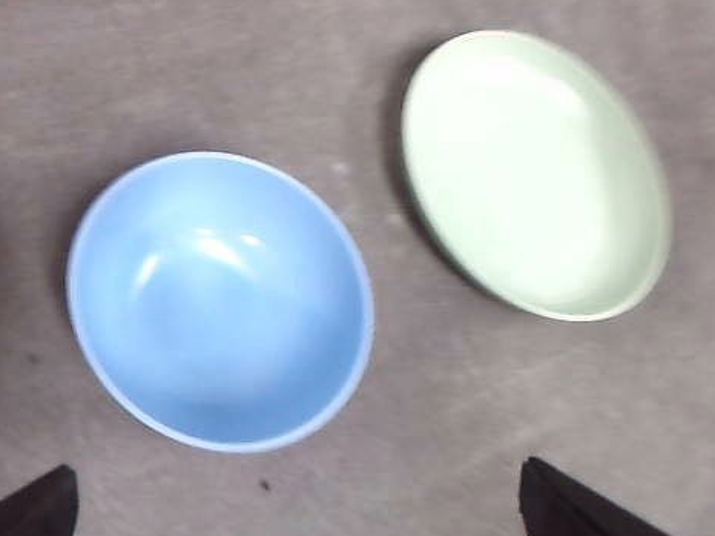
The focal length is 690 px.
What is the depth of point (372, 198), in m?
0.416
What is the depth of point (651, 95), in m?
0.543
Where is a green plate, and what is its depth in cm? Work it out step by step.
Location: (536, 174)
Edges: (459, 36), (606, 318)
Size in the image = sqrt((606 - 459)^2 + (318 - 36)^2) = 318 px
Physical size: about 20.0 cm
Depth = focal length * physical size / size in the image = 690 * 20.0 / 318 = 43.4 cm
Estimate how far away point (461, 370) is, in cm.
40.5
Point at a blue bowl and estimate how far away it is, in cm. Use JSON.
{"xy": [221, 298], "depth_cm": 35.3}
